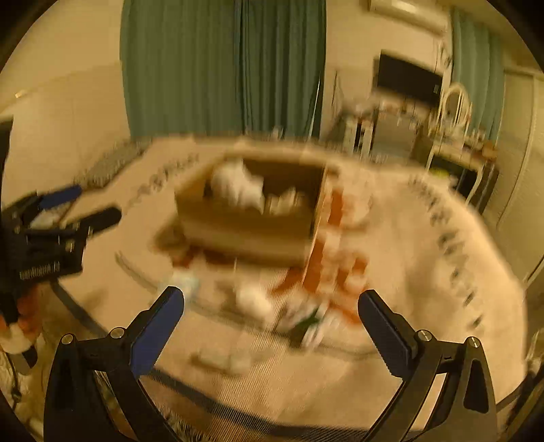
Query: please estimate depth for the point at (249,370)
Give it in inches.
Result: I'd say 8.1 inches.
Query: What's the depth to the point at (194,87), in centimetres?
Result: Approximately 129.6 centimetres.
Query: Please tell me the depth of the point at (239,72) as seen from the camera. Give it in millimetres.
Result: Roughly 1807 millimetres from the viewpoint.
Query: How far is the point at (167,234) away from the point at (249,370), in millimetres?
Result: roughly 295 millimetres
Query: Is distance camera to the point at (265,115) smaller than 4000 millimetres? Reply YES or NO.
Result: YES.
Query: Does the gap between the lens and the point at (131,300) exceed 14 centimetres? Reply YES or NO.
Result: YES.
